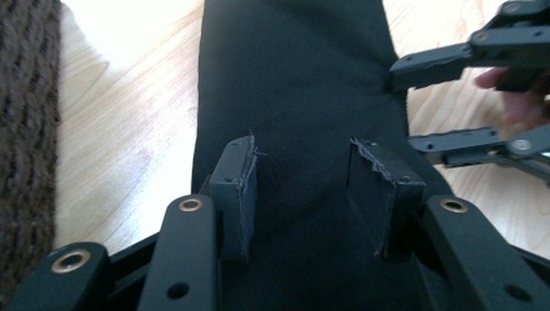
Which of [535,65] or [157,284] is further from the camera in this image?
[535,65]

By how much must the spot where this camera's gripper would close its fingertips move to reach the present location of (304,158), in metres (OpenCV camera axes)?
(0.004, -0.001, 0.023)

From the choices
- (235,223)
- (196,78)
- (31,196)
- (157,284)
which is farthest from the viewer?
(196,78)

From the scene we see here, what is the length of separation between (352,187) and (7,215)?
13.6cm

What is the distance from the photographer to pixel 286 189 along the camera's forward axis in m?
0.124

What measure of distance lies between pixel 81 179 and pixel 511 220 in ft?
0.895

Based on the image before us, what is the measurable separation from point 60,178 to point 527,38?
0.247 metres

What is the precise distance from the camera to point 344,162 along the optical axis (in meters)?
0.138

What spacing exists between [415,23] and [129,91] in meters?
0.234

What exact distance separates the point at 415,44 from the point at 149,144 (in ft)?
0.721

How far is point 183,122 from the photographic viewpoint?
172 millimetres

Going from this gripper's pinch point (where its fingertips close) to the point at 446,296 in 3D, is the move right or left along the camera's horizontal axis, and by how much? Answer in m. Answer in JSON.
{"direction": "right", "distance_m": 0.024}

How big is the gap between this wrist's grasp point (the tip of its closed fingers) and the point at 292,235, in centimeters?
3.0

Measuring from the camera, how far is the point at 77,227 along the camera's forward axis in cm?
14.3

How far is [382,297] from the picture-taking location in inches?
4.17

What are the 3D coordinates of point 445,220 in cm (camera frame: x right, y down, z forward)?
(3.8, 1.5, 6.3)

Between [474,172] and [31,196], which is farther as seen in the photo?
[474,172]

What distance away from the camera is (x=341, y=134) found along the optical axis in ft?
0.481

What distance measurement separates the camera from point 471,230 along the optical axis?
6.0 centimetres

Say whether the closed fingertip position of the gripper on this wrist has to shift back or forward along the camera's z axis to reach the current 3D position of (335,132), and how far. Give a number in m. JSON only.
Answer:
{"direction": "forward", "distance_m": 0.035}

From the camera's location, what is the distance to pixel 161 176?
15.9 cm

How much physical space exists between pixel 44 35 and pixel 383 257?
0.202m

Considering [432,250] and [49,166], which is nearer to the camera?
[432,250]

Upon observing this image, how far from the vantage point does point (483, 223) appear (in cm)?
6.2

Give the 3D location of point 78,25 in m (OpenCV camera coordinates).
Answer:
(-0.127, -0.084, 0.180)

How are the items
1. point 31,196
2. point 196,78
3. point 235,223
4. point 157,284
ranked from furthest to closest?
point 196,78 → point 31,196 → point 235,223 → point 157,284

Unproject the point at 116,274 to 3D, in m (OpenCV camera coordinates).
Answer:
(-0.036, 0.027, 0.063)
